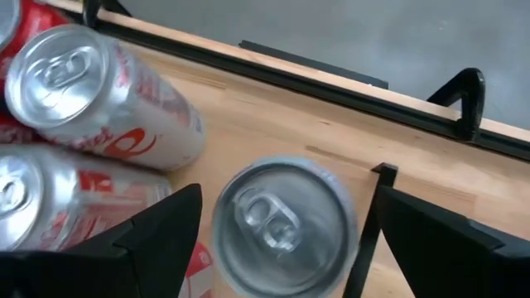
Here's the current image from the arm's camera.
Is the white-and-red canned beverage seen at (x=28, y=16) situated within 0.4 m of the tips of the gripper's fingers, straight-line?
Yes

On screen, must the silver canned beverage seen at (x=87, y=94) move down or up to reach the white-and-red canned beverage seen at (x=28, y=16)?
Up

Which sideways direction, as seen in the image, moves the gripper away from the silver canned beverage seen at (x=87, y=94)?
Right

